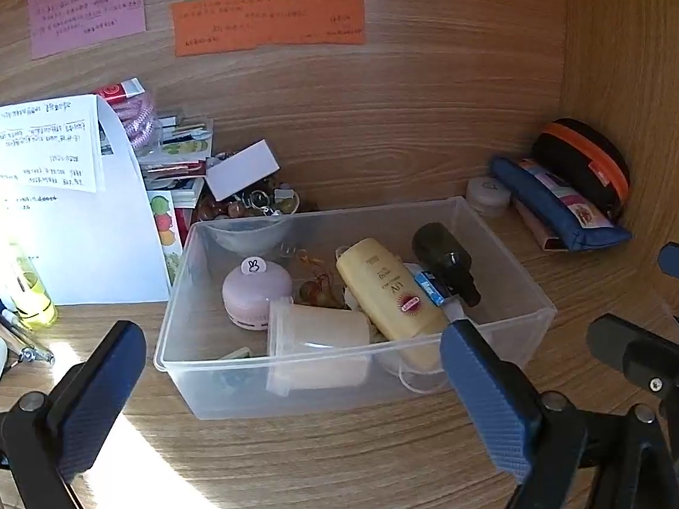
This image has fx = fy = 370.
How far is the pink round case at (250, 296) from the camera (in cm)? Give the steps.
True size ≈ 6.2 cm
Edges: (232, 321), (275, 263)
Apparent size = √((275 − 232)² + (321 − 263)²) = 72 px
Depth = focal length × true size ÷ apparent size = 370 × 6.2 ÷ 72 = 31.9 cm
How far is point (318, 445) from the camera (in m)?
0.213
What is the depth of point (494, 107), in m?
0.427
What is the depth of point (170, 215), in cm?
31.8
